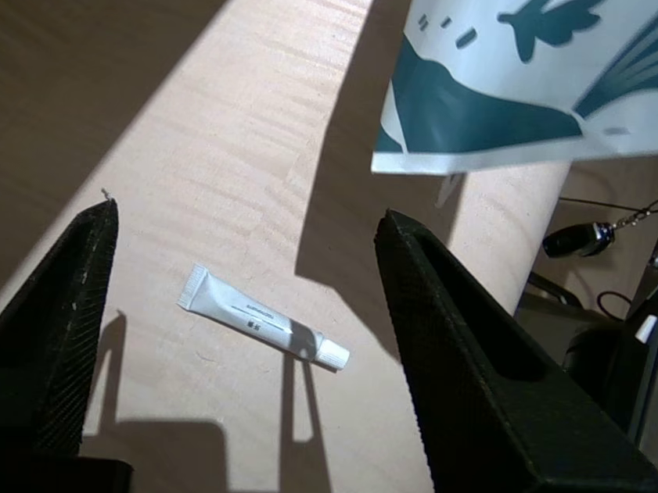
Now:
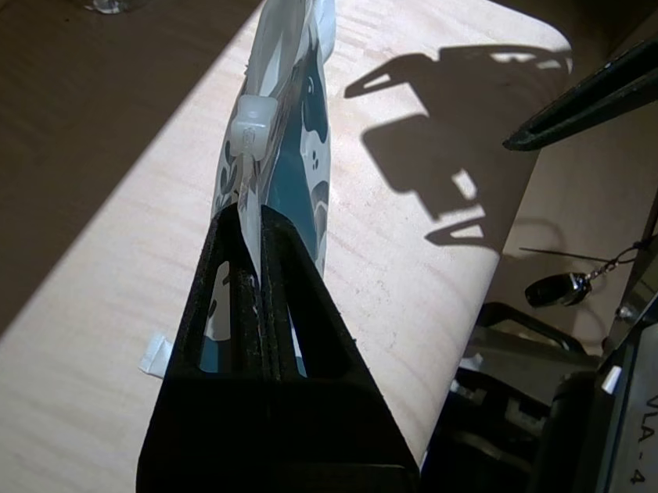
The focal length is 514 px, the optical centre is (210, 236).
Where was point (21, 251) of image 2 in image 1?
[39, 172]
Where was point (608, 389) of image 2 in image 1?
[641, 338]
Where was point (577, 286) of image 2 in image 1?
[600, 236]
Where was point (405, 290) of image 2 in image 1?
[467, 225]
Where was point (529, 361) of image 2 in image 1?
[527, 314]
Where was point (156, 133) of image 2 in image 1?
[188, 44]
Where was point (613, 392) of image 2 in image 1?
[646, 341]
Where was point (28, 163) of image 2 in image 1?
[43, 74]
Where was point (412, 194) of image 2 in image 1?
hidden
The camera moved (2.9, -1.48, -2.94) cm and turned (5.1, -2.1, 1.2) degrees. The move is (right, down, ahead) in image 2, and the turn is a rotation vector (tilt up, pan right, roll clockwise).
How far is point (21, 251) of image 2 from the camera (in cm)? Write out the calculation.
In image 1: (39, 172)
Lens distortion: small
Corrected for the turn = (39, 172) rotated by (-5.1, 2.1, -1.2) degrees = (60, 222)
Shift in x = 60 - 21 = 39 px
Pixels from centre = 60 - 210 = -150 px
Depth = (focal length · move right - pixels from centre · move ahead) / shift = (514 · 2.9 - (-150) · (-2.94)) / 39 = (1490.6 - 441) / 39 = 1049.6 / 39 = 26.9 cm
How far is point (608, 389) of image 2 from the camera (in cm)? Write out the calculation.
In image 1: (641, 338)
Lens distortion: small
Corrected for the turn = (641, 338) rotated by (-5.1, 2.1, -1.2) degrees = (687, 381)
Shift in x = 687 - 608 = 79 px
Pixels from centre = 687 - 210 = 477 px
Depth = (focal length · move right - pixels from centre · move ahead) / shift = (514 · 2.9 - 477 · (-2.94)) / 79 = (1490.6 - (-1402.38)) / 79 = 2892.98 / 79 = 36.6 cm
